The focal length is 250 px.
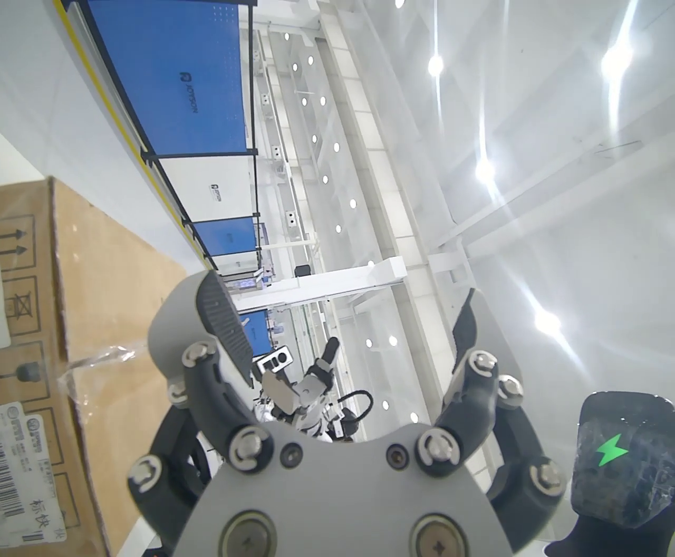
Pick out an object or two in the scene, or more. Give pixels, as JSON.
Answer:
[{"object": "box", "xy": [105, 274]}]

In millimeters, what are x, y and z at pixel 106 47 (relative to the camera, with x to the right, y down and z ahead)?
(-1642, -1579, 1523)

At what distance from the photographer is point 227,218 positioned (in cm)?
396.1

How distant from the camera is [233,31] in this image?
169.2 cm

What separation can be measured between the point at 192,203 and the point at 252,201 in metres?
0.80

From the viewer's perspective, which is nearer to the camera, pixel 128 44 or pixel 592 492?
pixel 592 492

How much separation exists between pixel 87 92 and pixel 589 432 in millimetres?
2865

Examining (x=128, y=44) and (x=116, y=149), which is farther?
(x=116, y=149)

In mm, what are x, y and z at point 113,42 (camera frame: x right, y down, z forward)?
(-1577, -1600, 1512)

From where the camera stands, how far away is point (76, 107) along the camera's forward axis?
1409 mm

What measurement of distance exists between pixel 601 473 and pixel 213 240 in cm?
509.8

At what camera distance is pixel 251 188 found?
3.43m

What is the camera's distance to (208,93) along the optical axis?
6.789 feet

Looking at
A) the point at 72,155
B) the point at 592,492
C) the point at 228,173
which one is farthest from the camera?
the point at 228,173

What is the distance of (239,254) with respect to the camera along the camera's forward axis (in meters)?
5.37

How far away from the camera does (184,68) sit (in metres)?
1.83

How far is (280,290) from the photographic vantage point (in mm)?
7118

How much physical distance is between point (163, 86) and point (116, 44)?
0.39 meters
